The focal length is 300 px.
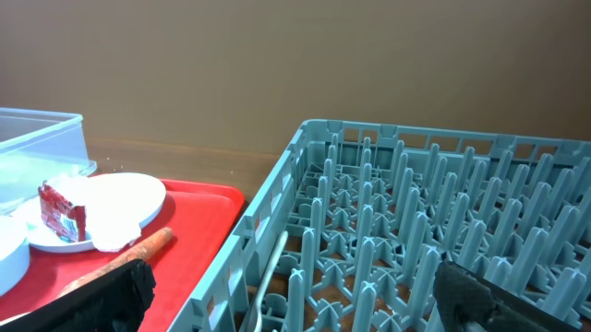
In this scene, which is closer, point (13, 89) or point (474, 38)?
point (474, 38)

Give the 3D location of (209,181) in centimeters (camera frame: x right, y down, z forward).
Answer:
(-15.1, 2.9, 54.2)

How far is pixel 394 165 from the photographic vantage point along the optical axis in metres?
0.494

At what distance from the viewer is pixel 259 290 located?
0.945 feet

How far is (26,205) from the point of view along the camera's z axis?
0.446m

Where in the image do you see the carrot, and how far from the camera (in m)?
(138, 251), 0.336 m

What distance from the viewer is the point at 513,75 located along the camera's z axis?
1.656 feet

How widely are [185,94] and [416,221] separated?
531 millimetres

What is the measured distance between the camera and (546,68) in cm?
49.2

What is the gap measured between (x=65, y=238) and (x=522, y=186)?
0.626m

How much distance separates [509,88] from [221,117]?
54.5cm

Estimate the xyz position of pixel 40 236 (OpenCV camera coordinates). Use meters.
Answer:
(-0.318, 0.090, 0.373)

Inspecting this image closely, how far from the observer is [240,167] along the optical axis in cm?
59.2

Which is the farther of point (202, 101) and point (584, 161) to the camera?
point (202, 101)

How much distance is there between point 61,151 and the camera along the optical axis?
50.1 centimetres

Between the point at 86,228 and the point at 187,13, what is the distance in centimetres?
42.2

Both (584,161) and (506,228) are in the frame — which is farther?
(584,161)

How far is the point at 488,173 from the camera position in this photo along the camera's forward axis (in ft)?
1.638
